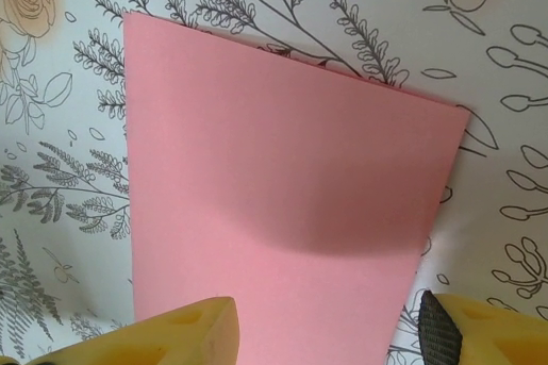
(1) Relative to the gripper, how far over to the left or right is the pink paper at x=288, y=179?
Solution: That's 11 mm to the left.
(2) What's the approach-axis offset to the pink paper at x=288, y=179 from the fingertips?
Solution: It's 26 mm.
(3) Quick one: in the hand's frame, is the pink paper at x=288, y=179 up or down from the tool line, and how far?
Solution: It's 20 mm up.
